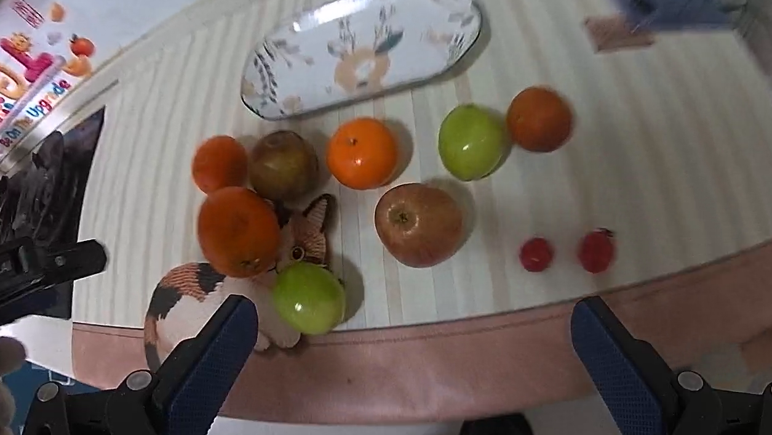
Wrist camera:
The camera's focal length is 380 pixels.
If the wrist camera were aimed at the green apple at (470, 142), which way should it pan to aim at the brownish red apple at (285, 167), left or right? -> left
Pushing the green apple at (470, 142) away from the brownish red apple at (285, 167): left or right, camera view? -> right
